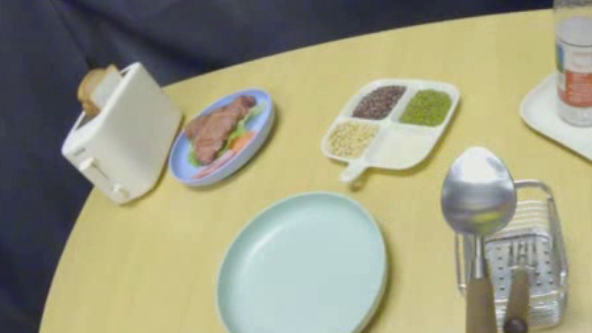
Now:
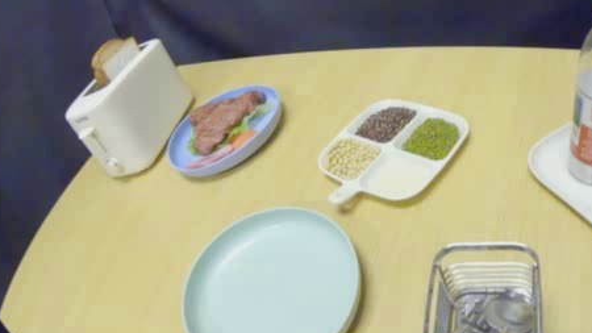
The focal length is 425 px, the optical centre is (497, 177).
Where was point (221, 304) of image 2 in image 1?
[255, 299]
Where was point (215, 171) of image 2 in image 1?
[221, 177]
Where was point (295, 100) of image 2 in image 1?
[285, 97]
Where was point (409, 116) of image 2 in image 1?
[400, 92]
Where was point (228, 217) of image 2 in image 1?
[244, 215]
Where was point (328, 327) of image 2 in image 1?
[362, 301]
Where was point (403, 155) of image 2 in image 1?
[401, 128]
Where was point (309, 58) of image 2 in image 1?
[290, 56]
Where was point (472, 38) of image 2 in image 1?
[444, 14]
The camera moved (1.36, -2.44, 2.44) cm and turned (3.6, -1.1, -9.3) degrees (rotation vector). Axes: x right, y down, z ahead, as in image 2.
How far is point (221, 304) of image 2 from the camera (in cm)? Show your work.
In image 1: (255, 299)
Lens distortion: too large to triangulate
Depth by eye ~ 34.8 cm
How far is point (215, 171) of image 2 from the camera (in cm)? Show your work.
In image 1: (221, 177)
Lens distortion: too large to triangulate
Depth by eye ~ 48.0 cm
